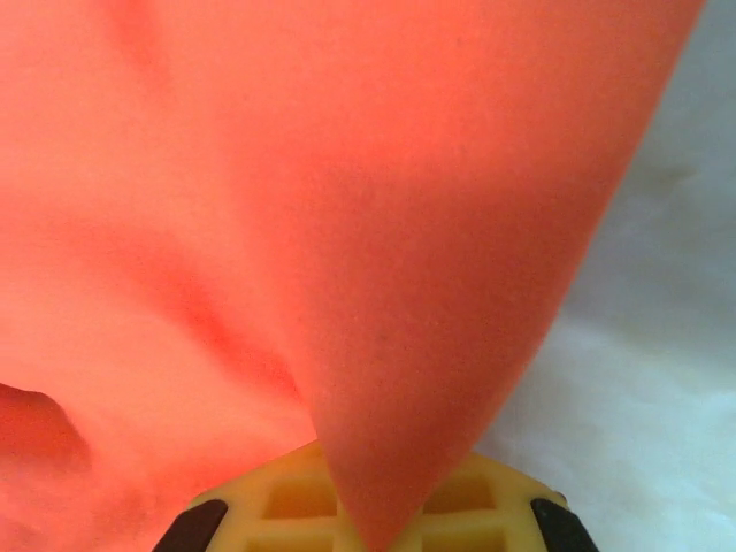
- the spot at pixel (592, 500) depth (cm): 13.8
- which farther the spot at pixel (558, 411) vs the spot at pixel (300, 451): spot at pixel (558, 411)
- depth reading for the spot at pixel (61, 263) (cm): 14.0
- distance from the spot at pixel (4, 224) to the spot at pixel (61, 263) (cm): 2.5
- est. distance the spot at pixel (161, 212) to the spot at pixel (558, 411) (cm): 13.6
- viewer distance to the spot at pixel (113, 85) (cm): 14.2
